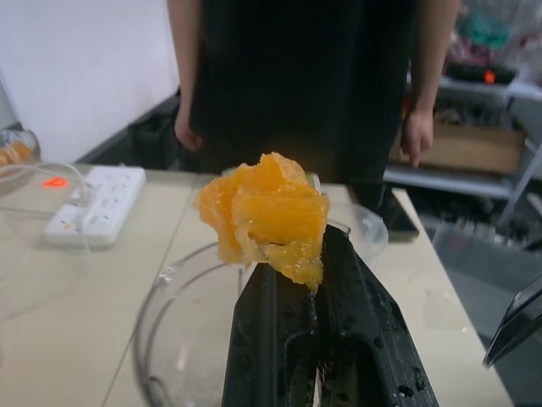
The picture puts pixel x=489, y=25 at a depth of 120.6 cm.
The additional distance from the camera to pixel x=387, y=198, beyond pixel x=434, y=270, is 11.9 cm.
Relative to the camera, pixel x=305, y=208 sits at a depth of 7.4 cm.
In camera coordinates, pixel x=140, y=186 has a depth of 55.3 cm.
The direct distance between pixel x=329, y=317 and pixel x=489, y=25 works out to 155.2 cm.
Pixel x=329, y=317 is at a depth of 6.3 cm.
As far as I can tell, pixel x=295, y=287 is 6.8 cm from the camera.
